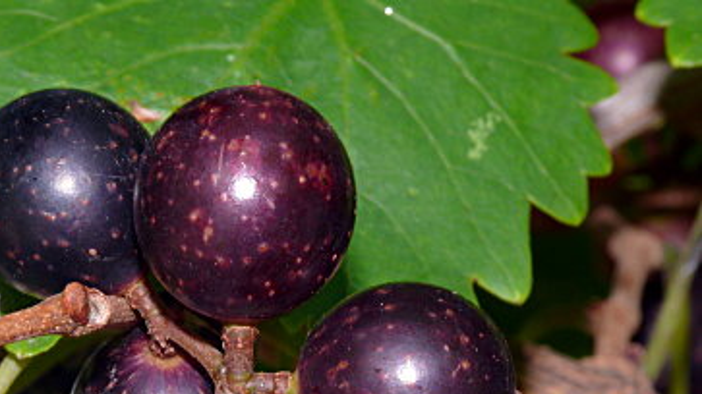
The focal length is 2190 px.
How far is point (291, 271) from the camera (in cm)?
18.2
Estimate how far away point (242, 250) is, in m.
0.180
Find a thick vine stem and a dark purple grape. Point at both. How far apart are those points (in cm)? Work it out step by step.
Thick vine stem: pixel (18, 327), depth ~ 18.0 cm
Dark purple grape: pixel (244, 203), depth ~ 17.9 cm
Difference across the image ~ 2.1 cm
Depth difference = 18.0 - 17.9 = 0.1 cm
Straight-line distance = sqrt(difference across the image**2 + depth difference**2) = sqrt(2.1**2 + 0.1**2) = 2.1 cm
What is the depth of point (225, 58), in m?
0.231
